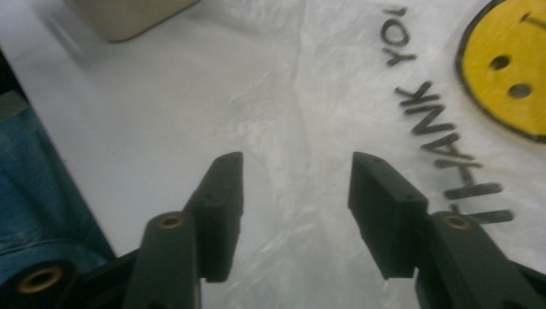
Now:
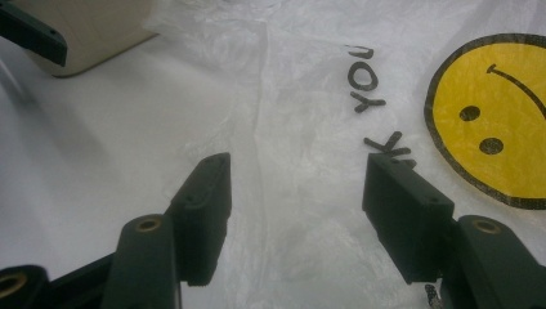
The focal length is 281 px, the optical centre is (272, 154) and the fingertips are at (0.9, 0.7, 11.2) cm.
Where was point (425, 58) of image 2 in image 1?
[458, 14]
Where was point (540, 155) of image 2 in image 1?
out of view
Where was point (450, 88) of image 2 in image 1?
[481, 40]
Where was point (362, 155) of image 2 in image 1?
[393, 102]
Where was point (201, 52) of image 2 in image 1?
[240, 16]
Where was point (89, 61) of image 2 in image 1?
[139, 27]
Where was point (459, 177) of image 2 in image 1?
[485, 118]
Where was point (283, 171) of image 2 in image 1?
[321, 115]
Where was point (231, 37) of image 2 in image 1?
[267, 2]
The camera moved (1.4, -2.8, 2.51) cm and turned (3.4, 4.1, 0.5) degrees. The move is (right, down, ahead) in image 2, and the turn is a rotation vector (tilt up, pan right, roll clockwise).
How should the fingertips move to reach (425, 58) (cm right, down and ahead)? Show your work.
Same point in image 1: (458, 14)
Lens distortion: small
With the camera's turn undone = (458, 14) rotated by (-3.4, -4.1, -0.5) degrees = (425, 38)
Parallax in y = 38 - 58 = -20 px
Pixels from centre = 38 - 154 = -116 px
Depth = (focal length * move down - pixels from centre * move ahead) / parallax = (281 * (-2.8) - (-116) * 2.51) / (-20) = (-786.8 - (-291.16)) / (-20) = -495.64 / (-20) = 24.8 cm
Right of the camera: about 13.6 cm
Down from the camera: about -8.6 cm
Offset = (right, down, depth) - fingertips = (13.6, -8.6, 24.8) - (0.9, 0.7, 11.2) = (12.7, -9.3, 13.6) cm
Is that point where the fingertips would close? no
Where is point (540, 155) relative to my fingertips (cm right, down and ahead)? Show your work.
Same point in image 1: out of view, so can't triangulate
Depth by eye: about 16.9 cm
Right of the camera = (x - centre x) * depth / focal length = (540 - 272) * 16.9 / 281 = 16.1 cm
Down from the camera = (y - centre y) * depth / focal length = (155 - 154) * 16.9 / 281 = 0.1 cm
Offset = (right, down, depth) - fingertips = (16.1, 0.1, 16.9) - (0.9, 0.7, 11.2) = (15.2, -0.6, 5.7) cm
Is that point where the fingertips would close? no
